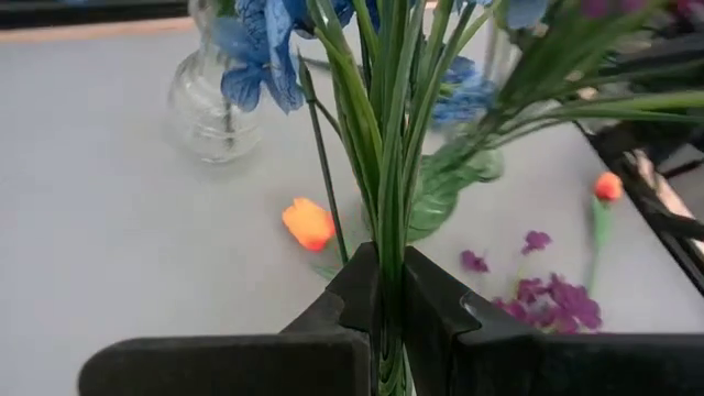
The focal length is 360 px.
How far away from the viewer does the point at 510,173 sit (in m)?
0.481

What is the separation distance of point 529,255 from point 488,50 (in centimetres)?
34.1

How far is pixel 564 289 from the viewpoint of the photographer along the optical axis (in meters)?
0.380

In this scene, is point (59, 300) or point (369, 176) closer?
point (369, 176)

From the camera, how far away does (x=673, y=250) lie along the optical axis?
567 mm

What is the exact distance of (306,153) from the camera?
0.356 metres

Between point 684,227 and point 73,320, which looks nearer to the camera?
point 73,320

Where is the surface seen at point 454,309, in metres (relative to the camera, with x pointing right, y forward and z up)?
(0.019, 0.066, -0.020)

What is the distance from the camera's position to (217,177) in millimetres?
307

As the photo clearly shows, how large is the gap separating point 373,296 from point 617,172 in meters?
0.679

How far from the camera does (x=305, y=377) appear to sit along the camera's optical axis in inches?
1.42

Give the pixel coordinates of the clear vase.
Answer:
(215, 99)

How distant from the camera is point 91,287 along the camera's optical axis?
0.239m

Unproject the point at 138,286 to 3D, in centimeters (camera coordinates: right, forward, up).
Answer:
(-15.4, 25.1, -6.0)

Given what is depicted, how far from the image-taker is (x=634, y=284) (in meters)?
0.498

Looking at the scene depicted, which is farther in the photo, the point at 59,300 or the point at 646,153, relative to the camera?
the point at 646,153

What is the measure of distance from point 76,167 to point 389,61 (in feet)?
0.916

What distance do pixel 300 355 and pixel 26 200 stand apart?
304 millimetres
